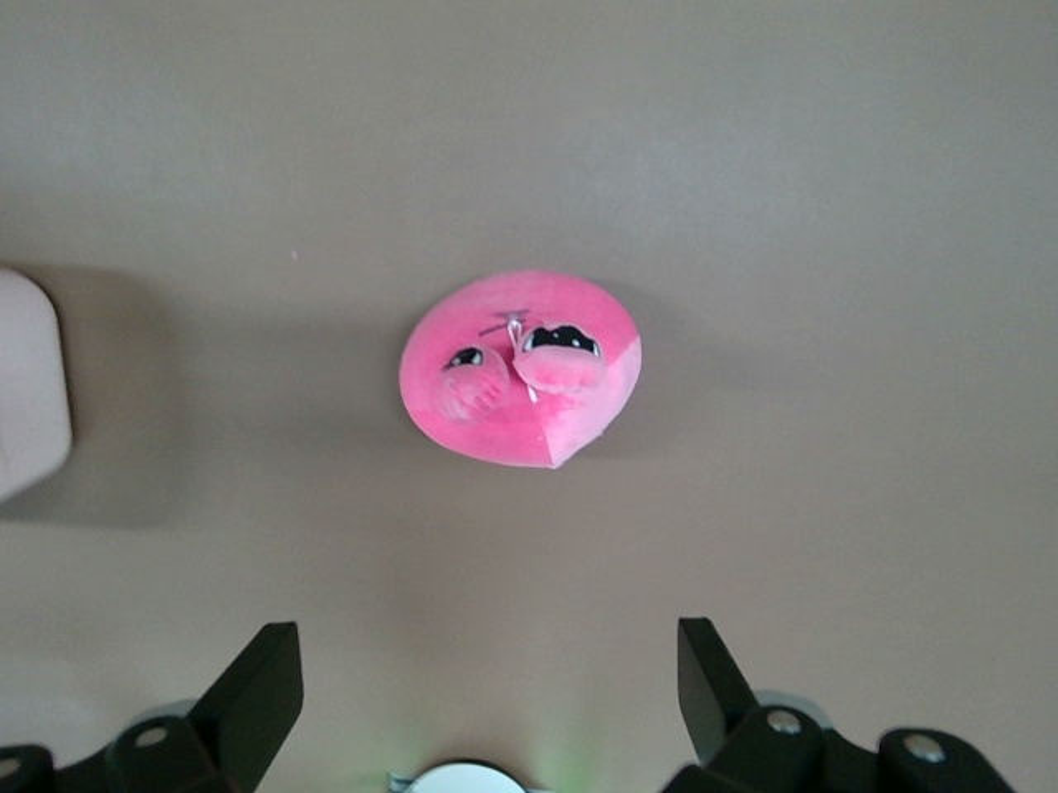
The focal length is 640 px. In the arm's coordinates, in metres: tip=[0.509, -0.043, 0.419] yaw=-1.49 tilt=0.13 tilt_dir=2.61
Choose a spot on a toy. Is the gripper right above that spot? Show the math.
Toy: at (519, 367)
Where the gripper would land: (543, 400)
Error right in the picture ≈ -0.013 m
Error up in the picture ≈ 0.025 m
Picture right, in the arm's axes = (cos(yaw), sin(yaw)) = (cos(-1.49), sin(-1.49)) = (0.081, -0.997)
Picture up, in the arm's axes = (-sin(yaw), cos(yaw)) = (0.997, 0.081)
Move = error right × picture right + error up × picture up = -0.013 × (0.081, -0.997) + 0.025 × (0.997, 0.081) = (0.024, 0.015) m
Target = tip + move = (0.509, -0.043) + (0.024, 0.015) = (0.533, -0.028) m
Distance to move = √(0.024² + 0.015²) = 0.028 m
Lined up (within 0.02 m)? 0.028 ≥ 0.02, so no
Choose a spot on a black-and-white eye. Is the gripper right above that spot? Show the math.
Black-and-white eye: at (546, 337)
Where the gripper would land: (543, 400)
Error right in the picture ≈ 0.002 m
Error up in the picture ≈ 0.042 m
Picture right, in the arm's axes = (cos(yaw), sin(yaw)) = (cos(-1.49), sin(-1.49)) = (0.081, -0.997)
Picture up, in the arm's axes = (-sin(yaw), cos(yaw)) = (0.997, 0.081)
Move = error right × picture right + error up × picture up = 0.002 × (0.081, -0.997) + 0.042 × (0.997, 0.081) = (0.042, 0.001) m
Target = tip + move = (0.509, -0.043) + (0.042, 0.001) = (0.551, -0.042) m
Distance to move = √(0.042² + 0.001²) = 0.042 m
Lined up (within 0.02 m)? 0.042 ≥ 0.02, so no
